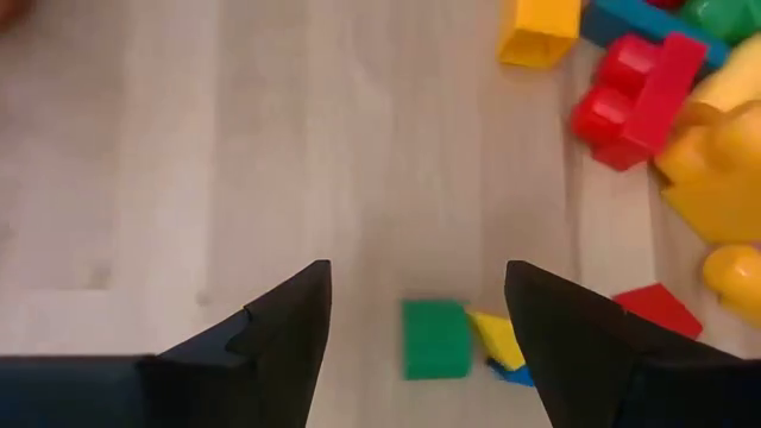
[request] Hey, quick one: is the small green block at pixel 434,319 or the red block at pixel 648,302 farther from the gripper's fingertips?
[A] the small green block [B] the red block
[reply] B
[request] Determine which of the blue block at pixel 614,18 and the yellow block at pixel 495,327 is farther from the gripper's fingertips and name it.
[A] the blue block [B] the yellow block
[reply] A
